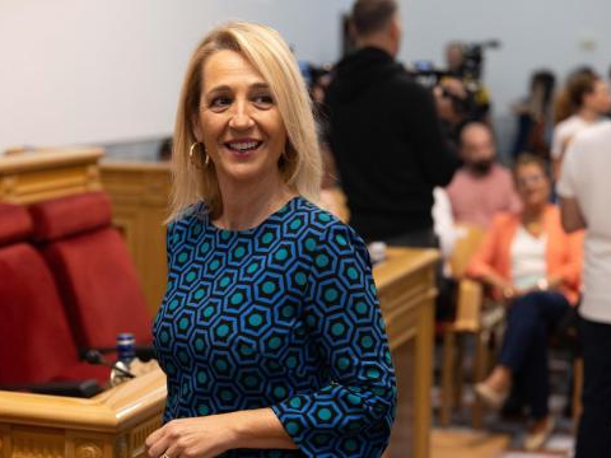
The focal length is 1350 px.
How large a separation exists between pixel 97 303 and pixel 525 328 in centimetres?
216

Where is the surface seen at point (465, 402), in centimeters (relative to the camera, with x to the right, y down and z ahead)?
(82, 89, 691)

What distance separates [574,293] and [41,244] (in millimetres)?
2771

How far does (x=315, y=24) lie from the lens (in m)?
10.5

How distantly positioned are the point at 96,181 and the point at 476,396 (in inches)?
80.2

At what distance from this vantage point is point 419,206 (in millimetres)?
5494

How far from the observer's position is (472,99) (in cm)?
683

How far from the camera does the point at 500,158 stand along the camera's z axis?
11.6m

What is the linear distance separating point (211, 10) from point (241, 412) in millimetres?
6727

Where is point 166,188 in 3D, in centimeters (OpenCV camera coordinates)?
(-70, -20, 680)

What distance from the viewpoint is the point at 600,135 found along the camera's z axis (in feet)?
14.0

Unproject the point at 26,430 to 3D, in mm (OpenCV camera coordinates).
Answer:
(-644, 465, 3101)

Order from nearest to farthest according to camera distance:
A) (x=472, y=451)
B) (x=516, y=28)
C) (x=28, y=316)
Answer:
(x=28, y=316), (x=472, y=451), (x=516, y=28)

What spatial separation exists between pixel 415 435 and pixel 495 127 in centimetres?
682

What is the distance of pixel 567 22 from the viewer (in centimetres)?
1151

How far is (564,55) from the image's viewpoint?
37.8 ft

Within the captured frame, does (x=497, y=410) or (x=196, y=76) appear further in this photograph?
(x=497, y=410)

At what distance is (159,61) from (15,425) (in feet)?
17.4

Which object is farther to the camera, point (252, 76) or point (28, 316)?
point (28, 316)

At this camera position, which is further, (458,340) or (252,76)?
(458,340)

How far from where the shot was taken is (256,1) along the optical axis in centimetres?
890

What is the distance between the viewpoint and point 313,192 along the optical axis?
2.14 m

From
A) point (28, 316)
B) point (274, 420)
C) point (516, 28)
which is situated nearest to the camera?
point (274, 420)
